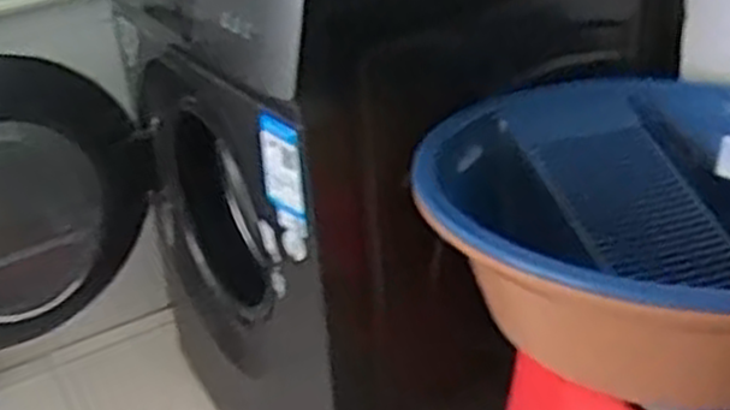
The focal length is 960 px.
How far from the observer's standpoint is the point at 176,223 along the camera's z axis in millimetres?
1556

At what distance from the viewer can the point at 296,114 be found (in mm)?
1011

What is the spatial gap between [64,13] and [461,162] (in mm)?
894

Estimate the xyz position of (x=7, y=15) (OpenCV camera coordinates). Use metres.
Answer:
(-0.595, -0.316, 1.557)

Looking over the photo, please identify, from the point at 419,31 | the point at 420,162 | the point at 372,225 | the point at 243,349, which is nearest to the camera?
the point at 420,162

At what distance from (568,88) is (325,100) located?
0.291 m

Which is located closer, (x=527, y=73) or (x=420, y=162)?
(x=420, y=162)

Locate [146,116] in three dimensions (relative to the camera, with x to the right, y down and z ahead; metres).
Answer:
(-0.326, -0.133, 1.409)

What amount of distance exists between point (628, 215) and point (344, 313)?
37.2 cm

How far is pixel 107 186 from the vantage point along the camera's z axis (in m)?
1.466

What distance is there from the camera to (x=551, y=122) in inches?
42.62

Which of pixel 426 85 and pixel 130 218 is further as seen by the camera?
pixel 130 218

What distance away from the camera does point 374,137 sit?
1.107m

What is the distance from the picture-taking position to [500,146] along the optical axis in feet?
3.464

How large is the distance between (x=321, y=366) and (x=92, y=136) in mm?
509

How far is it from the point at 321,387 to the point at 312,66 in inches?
22.95

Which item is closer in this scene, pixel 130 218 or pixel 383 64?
pixel 383 64

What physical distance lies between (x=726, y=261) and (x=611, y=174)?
0.483ft

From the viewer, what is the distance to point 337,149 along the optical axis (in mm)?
1085

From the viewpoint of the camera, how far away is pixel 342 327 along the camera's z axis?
1210mm

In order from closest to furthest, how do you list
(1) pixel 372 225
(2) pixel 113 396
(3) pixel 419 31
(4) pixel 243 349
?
(3) pixel 419 31 < (1) pixel 372 225 < (4) pixel 243 349 < (2) pixel 113 396

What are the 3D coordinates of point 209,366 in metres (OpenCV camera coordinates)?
(-0.221, 0.228, 1.372)

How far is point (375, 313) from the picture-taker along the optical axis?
4.055 ft
